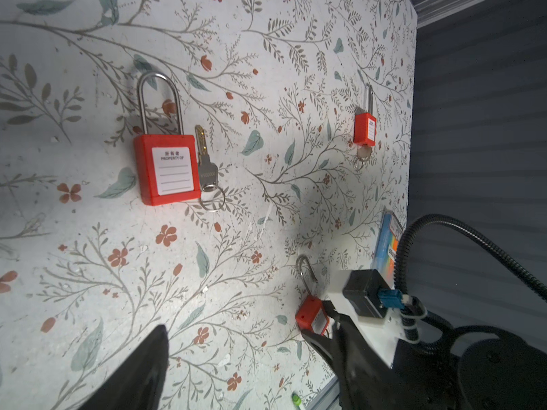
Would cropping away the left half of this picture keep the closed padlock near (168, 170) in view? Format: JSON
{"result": "no"}

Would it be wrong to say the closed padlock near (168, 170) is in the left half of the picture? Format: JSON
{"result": "no"}

